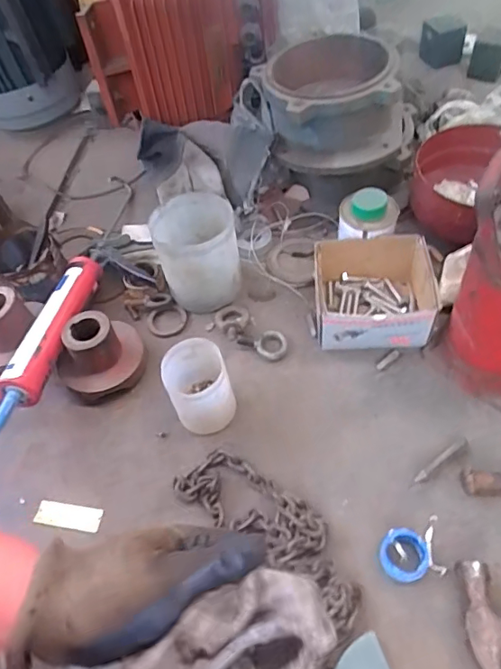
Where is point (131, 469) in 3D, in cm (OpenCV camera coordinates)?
(-15.0, 16.9, 64.4)

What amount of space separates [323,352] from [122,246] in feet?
1.262

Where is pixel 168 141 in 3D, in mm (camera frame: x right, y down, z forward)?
(-137, -324, 861)

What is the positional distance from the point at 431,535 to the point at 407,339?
249 mm

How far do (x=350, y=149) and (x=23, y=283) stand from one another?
54.2cm

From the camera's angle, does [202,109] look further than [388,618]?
Yes

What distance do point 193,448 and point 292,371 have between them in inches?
6.70

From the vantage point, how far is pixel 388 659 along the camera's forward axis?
1.618ft

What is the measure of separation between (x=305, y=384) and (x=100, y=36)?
2.149 feet

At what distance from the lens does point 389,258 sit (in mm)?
748

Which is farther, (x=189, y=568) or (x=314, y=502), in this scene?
(x=314, y=502)

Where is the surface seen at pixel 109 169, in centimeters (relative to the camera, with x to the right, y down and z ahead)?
(-28.5, -33.5, 103.9)

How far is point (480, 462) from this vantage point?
587 mm

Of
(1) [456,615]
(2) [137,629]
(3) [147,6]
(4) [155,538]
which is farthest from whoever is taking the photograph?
(3) [147,6]

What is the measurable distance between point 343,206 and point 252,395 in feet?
0.989

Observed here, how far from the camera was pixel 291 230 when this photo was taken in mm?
859

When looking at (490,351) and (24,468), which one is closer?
(490,351)

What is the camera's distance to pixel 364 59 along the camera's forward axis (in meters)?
0.846

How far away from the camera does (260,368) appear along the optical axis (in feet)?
2.341

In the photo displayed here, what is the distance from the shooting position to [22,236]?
83.9cm

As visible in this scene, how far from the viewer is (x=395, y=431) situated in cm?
62.6

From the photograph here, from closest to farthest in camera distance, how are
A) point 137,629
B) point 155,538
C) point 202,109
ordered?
point 137,629 < point 155,538 < point 202,109

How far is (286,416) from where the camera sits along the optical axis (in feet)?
2.194
